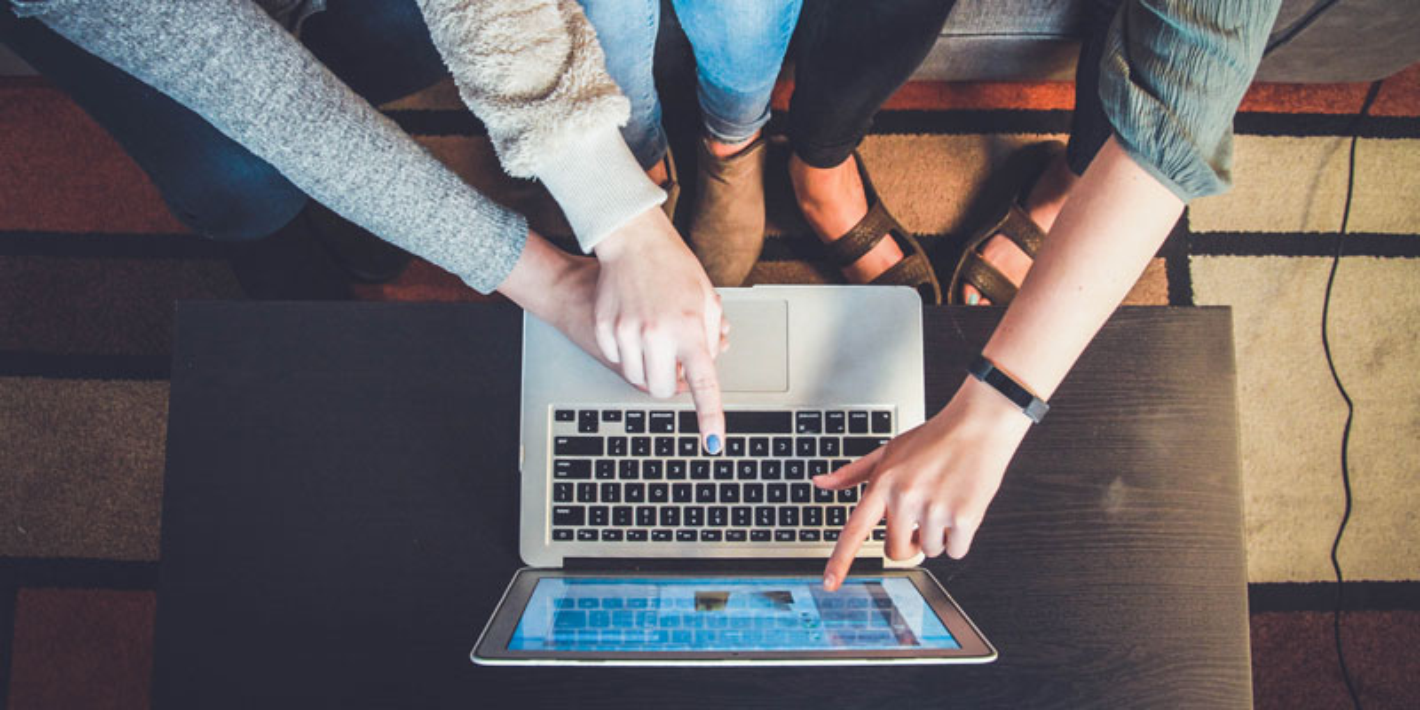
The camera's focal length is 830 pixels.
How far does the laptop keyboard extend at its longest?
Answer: 24.3 centimetres
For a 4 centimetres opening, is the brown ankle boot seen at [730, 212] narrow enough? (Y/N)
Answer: N
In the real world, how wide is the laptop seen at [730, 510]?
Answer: 31.2 centimetres
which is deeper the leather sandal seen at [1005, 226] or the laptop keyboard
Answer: The leather sandal
